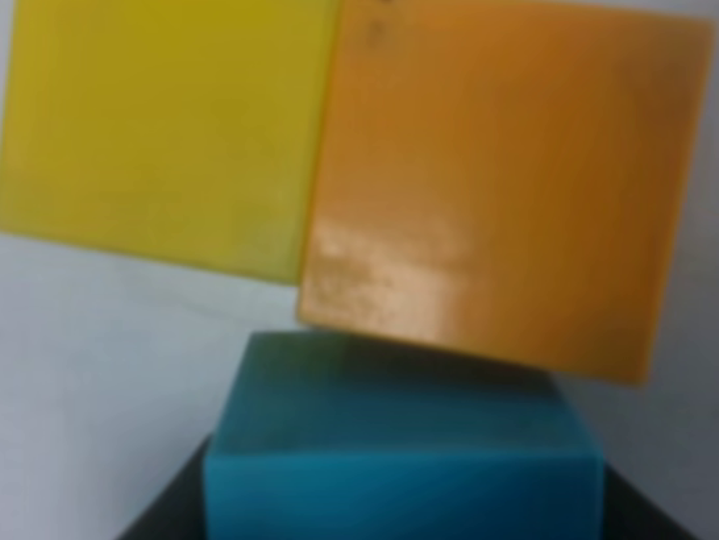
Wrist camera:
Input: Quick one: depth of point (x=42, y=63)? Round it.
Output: 9 cm
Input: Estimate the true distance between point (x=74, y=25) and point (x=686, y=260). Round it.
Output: 9 cm
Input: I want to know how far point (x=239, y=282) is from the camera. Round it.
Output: 13 cm
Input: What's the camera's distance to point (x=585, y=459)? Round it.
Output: 9 cm
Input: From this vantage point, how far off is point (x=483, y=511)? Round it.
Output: 9 cm
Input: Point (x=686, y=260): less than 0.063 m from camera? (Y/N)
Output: N
